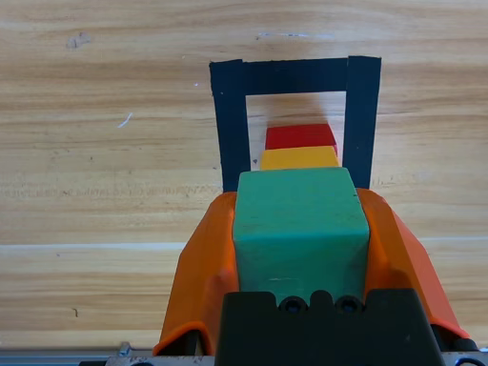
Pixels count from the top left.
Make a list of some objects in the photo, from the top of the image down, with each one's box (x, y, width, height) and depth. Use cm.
red block: [265, 124, 72, 30], 22.3 cm
yellow block: [261, 146, 78, 25], 19.2 cm

